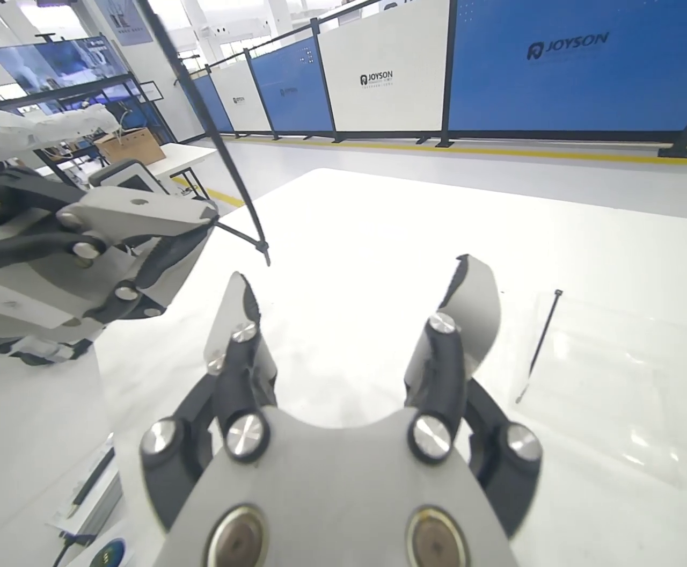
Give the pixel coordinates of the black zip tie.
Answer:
(262,248)

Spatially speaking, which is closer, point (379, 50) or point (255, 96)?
point (379, 50)

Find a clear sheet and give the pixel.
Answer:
(617,344)

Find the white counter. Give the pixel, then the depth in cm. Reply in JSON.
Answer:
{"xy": [401, 225], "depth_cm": 39.4}

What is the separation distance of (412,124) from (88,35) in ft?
15.166

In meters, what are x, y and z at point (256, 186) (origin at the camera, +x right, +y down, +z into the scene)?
(-0.889, -0.828, 2.351)

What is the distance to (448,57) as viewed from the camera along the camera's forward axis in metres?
1.847

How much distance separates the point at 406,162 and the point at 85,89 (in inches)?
101.01

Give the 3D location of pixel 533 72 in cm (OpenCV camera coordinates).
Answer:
(124.1, -133.1, 162.3)

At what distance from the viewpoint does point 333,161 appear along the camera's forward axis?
97.08 inches

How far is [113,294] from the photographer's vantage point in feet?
0.492

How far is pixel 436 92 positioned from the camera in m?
2.042

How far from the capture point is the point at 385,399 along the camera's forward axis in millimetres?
207

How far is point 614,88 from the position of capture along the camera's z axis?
57.31 inches

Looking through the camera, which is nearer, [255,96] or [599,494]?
[599,494]

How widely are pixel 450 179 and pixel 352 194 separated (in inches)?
62.36

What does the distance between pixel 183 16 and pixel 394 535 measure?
5996 millimetres

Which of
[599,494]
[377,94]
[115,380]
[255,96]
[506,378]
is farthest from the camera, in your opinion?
[255,96]

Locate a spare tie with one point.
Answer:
(540, 344)

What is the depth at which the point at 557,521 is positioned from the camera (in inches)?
5.56

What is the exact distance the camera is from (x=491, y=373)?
20.9cm
